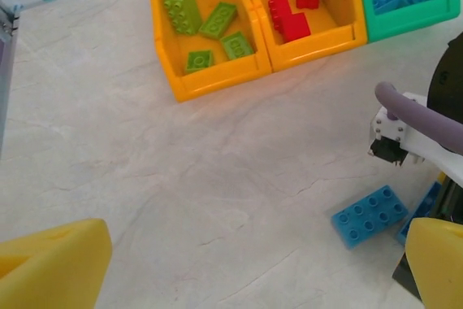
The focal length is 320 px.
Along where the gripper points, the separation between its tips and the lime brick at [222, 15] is 41 cm.
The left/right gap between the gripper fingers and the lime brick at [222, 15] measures 5 cm left.
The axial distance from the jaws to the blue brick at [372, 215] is 15 cm.
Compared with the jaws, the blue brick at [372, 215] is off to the right.
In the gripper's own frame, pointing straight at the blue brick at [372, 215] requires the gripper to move down.
